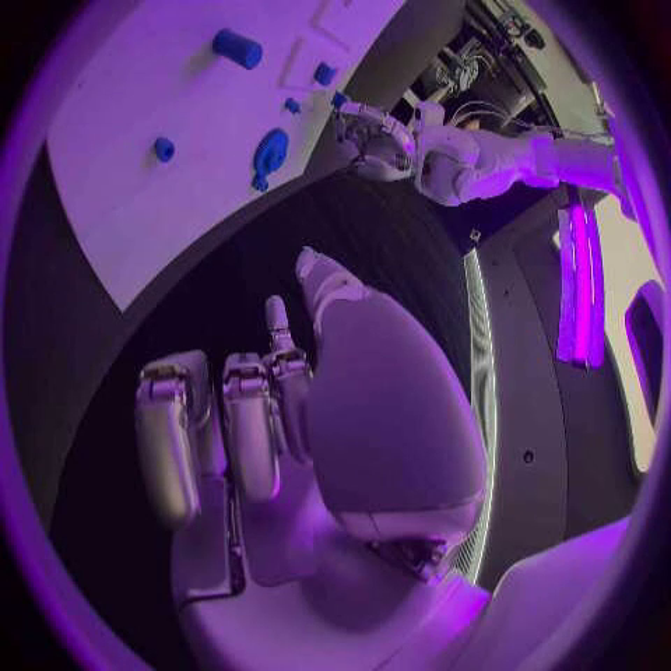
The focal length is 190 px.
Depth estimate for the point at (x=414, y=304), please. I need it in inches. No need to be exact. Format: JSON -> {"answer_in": 46}
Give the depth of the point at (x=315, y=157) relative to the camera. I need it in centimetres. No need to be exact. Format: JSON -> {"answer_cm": 36}
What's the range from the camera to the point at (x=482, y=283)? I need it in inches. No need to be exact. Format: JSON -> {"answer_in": 68}
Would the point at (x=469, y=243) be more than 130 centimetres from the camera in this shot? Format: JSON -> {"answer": true}
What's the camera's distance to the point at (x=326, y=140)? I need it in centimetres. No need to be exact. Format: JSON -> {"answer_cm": 33}
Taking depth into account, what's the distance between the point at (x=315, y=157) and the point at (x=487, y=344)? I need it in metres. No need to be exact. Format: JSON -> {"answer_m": 1.83}
